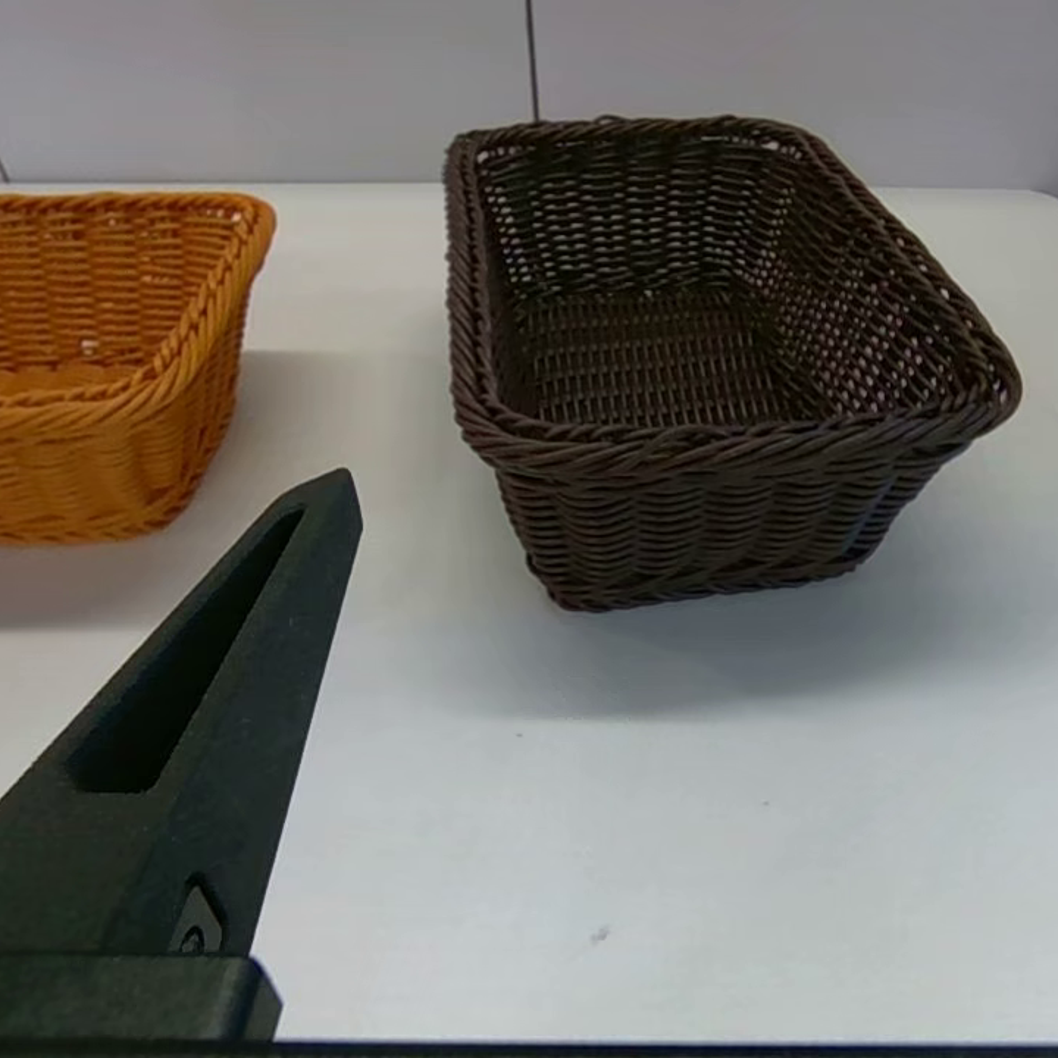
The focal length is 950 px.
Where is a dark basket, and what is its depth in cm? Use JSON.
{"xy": [731, 362], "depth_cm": 48.7}
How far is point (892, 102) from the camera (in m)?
0.634
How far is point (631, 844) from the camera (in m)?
0.288
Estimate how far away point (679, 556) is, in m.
0.335
